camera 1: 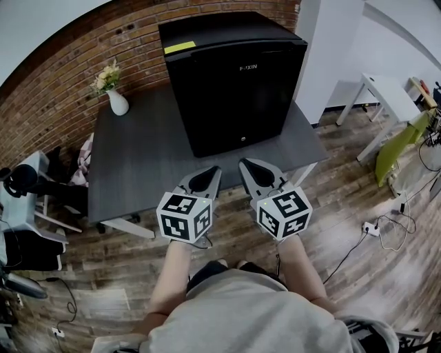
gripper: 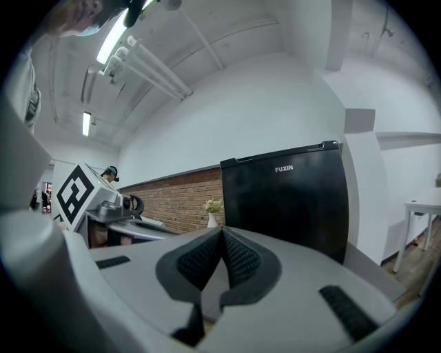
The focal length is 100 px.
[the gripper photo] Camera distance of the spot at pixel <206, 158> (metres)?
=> 1.18 meters
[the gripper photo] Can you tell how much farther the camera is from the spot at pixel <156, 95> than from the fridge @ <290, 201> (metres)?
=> 1.38 meters
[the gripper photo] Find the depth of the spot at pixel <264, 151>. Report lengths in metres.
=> 0.91 meters
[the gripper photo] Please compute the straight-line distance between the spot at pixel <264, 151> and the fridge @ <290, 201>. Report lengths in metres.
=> 0.73 meters
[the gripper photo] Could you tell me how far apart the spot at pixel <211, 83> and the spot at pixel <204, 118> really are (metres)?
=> 0.71 meters
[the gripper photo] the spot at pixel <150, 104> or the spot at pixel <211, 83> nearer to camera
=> the spot at pixel <211, 83>
